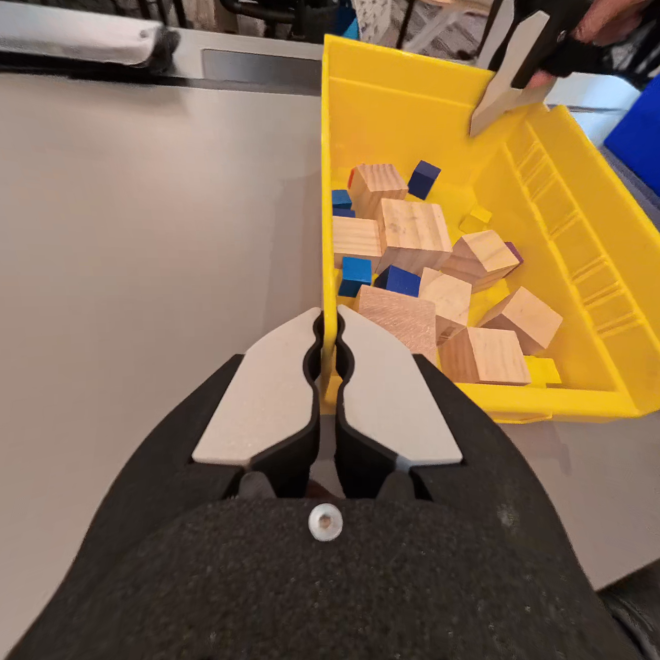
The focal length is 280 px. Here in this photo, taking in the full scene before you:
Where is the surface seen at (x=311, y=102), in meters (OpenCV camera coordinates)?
(-0.026, -0.320, 0.389)

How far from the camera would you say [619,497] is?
196mm

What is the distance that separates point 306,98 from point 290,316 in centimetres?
35.8

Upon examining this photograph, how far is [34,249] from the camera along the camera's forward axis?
0.712 feet

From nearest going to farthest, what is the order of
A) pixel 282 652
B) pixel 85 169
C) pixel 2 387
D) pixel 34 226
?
pixel 282 652
pixel 2 387
pixel 34 226
pixel 85 169

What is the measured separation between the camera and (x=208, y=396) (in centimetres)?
7.9

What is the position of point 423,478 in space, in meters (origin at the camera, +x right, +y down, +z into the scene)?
(0.020, 0.032, 0.060)

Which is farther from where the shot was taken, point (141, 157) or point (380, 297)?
point (141, 157)

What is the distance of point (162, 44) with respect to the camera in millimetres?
336

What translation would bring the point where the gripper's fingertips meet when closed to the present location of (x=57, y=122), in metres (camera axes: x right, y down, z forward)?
(-0.282, -0.206, 0.145)

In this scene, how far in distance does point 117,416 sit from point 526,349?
282 millimetres

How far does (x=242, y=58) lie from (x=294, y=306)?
17.54 inches

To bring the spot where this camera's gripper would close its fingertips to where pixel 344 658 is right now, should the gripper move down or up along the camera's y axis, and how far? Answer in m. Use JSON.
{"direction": "down", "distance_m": 0.052}

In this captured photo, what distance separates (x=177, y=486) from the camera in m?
0.058

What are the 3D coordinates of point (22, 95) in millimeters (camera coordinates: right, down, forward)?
(-333, -255, 300)

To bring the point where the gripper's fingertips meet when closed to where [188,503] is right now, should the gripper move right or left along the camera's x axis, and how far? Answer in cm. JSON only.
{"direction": "left", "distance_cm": 2.7}

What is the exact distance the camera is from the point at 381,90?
0.840ft

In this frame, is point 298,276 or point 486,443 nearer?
point 486,443

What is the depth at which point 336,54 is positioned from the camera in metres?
0.235

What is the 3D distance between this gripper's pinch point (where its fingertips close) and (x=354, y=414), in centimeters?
7.7

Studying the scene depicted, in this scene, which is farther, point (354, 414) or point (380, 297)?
point (380, 297)

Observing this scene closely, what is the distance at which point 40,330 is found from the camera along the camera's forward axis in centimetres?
18.9

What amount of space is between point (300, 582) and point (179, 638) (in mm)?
17

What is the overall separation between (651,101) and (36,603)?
810 millimetres

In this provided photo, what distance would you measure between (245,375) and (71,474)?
154mm

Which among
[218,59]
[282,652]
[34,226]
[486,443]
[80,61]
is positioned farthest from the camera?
[218,59]

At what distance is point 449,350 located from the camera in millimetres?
204
